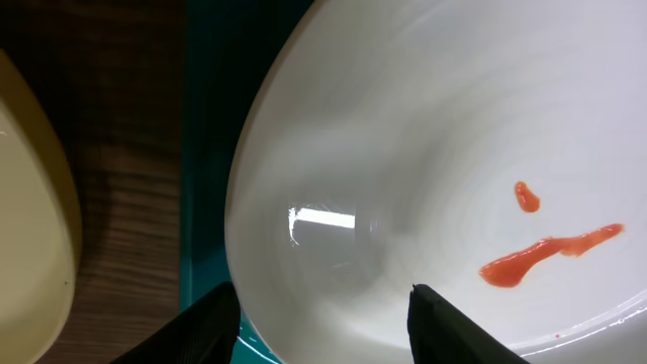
**In the approach direction, what's the distance between the fingertips and the plate at pixel (435, 101)?**
1.7 centimeters

**How far across, left or right, is the turquoise tray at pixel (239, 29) from the jaws?
[A] right by 2.1 centimeters [B] left by 2.1 centimeters**
[B]

**How much left-right adjustment before the fingers are lined up with the plate at pixel (435, 101)?
[A] right by 3.0 centimeters [B] left by 3.0 centimeters**
[A]

**What distance along the pointing axis separates the jaws from the turquoise tray?**
2.0 centimeters

